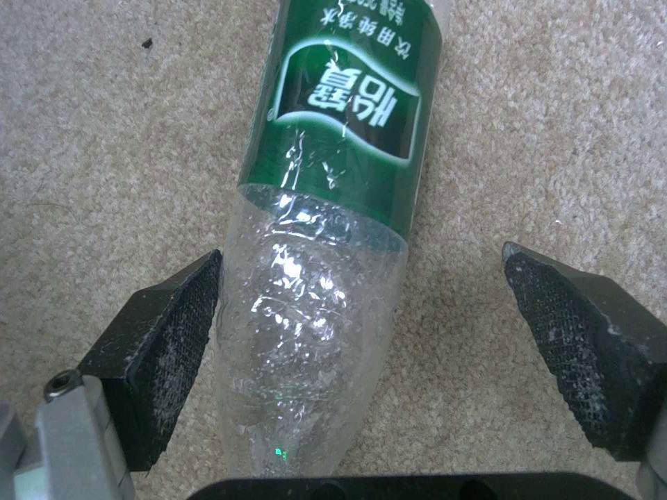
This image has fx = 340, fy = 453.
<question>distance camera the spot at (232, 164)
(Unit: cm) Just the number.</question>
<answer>15.7</answer>
